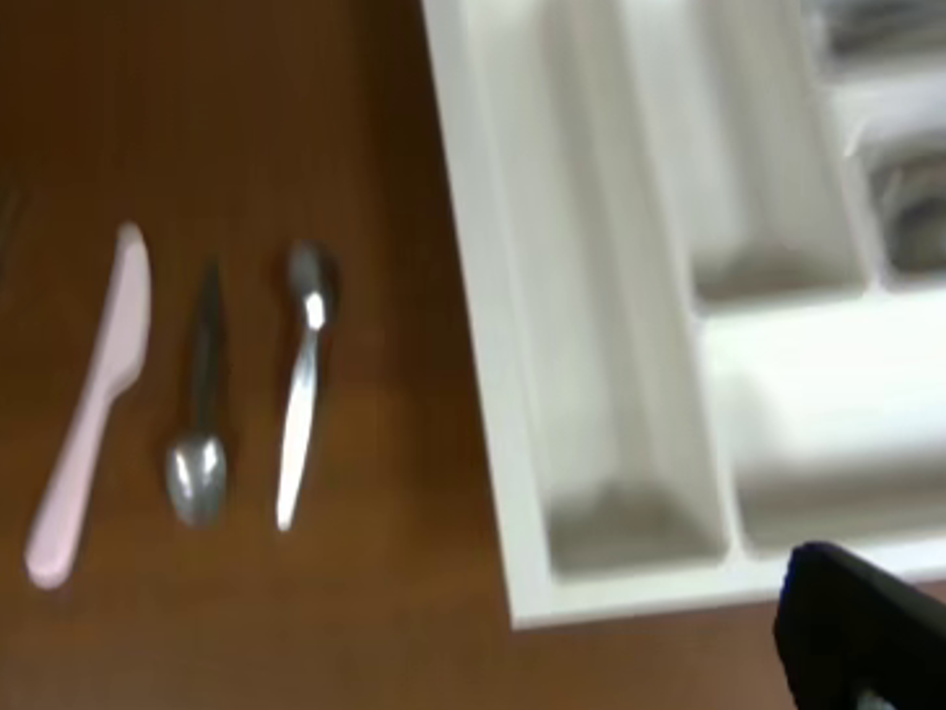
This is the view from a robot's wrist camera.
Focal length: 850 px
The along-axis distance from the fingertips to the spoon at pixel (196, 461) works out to 0.259 m.
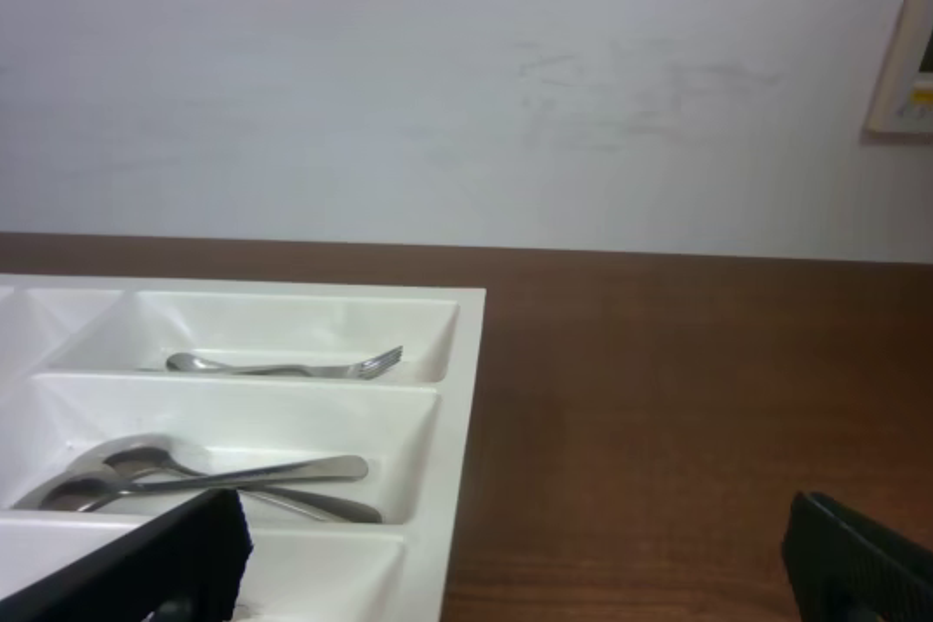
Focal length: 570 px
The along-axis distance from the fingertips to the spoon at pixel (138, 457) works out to 0.185 m.
